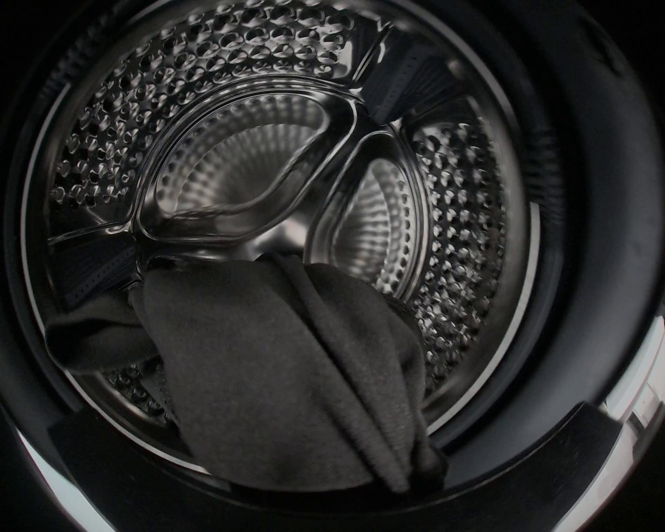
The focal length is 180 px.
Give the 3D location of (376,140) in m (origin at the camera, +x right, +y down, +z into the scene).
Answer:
(0.071, -0.196, 0.241)

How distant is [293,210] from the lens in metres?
0.229

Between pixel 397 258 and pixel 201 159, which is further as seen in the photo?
pixel 397 258

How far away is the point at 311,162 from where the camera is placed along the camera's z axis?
230 millimetres

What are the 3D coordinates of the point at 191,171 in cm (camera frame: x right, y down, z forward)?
(-21.5, -14.4, 21.3)

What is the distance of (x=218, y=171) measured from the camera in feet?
0.727

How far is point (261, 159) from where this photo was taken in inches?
8.85

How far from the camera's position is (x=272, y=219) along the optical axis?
0.225 meters

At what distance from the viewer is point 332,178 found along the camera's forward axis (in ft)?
0.782

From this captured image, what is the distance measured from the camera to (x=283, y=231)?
23.0 cm

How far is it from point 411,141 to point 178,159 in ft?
1.186

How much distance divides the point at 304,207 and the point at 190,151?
206 millimetres

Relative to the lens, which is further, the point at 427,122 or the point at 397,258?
the point at 397,258

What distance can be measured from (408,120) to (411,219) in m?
0.163

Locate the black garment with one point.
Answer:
(277, 387)

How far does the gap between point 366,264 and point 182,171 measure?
1.105 feet

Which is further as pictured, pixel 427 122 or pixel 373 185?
pixel 373 185

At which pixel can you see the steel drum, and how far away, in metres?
(243, 159), 0.224 metres

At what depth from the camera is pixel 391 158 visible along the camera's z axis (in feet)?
0.859
